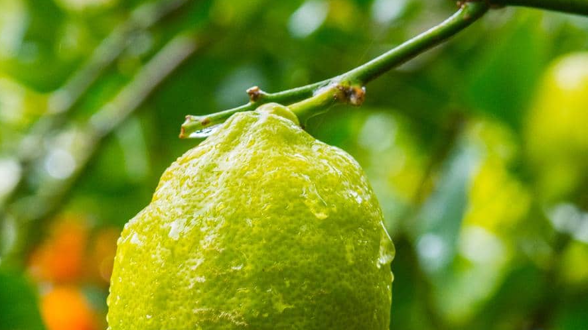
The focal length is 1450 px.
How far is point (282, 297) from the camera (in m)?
0.330
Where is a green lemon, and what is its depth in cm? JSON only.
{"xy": [248, 301], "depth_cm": 33.0}
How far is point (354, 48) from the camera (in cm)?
73.8
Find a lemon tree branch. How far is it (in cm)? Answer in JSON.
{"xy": [350, 79], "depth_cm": 32.3}
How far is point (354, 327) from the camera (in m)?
0.337
